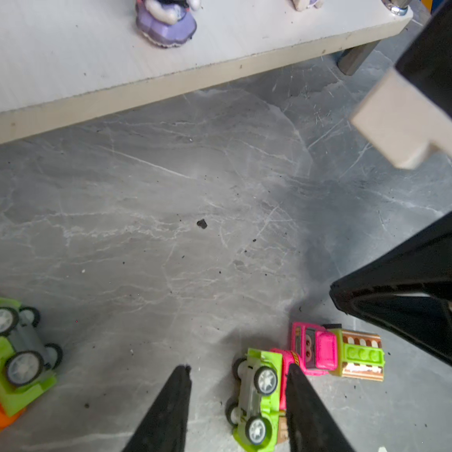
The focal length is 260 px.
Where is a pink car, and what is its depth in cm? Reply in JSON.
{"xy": [313, 342], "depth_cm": 16.3}
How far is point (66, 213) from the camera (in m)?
0.16
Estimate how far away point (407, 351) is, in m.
0.21
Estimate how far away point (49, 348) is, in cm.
13.6
